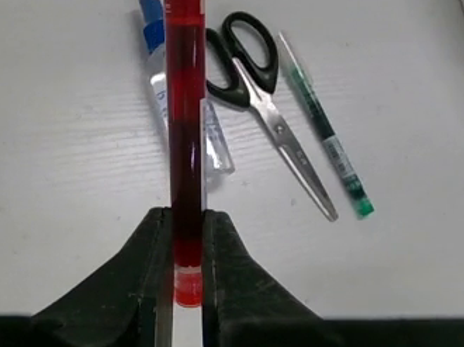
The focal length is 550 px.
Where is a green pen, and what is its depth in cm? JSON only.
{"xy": [300, 79], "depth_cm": 38.8}
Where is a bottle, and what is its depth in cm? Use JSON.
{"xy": [218, 163], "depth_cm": 33.2}
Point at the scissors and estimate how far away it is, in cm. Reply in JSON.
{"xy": [249, 89], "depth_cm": 37.4}
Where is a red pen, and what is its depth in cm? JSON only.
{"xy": [187, 219], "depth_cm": 13.9}
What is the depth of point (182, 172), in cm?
13.7
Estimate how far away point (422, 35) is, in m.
0.429
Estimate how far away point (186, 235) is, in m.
0.139
